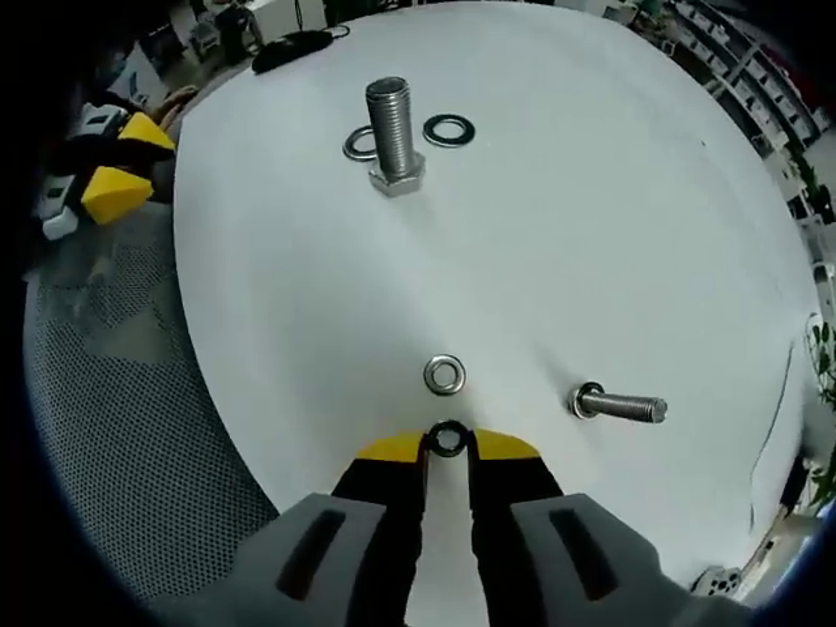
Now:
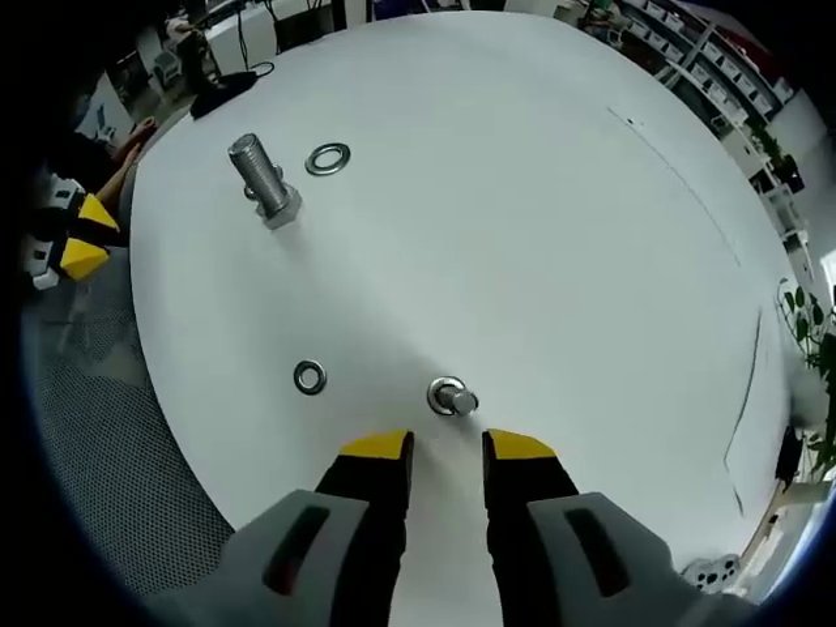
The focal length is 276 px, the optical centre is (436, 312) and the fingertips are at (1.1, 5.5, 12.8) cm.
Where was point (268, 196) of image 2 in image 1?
[395, 157]
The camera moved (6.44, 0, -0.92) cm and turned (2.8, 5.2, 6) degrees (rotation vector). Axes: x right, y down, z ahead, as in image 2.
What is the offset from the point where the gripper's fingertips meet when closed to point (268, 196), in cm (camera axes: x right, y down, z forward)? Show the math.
Same point in image 1: (395, 157)
Lens distortion: too large to triangulate
Depth: about 13.9 cm
Right of the camera: about -10.6 cm
Down from the camera: about -7.3 cm
From the fingertips = (right, down, depth) - fingertips = (-10.6, -7.3, 13.9) - (1.1, 5.5, 12.8) = (-11.7, -12.8, 1.1) cm
Between the fingers? no
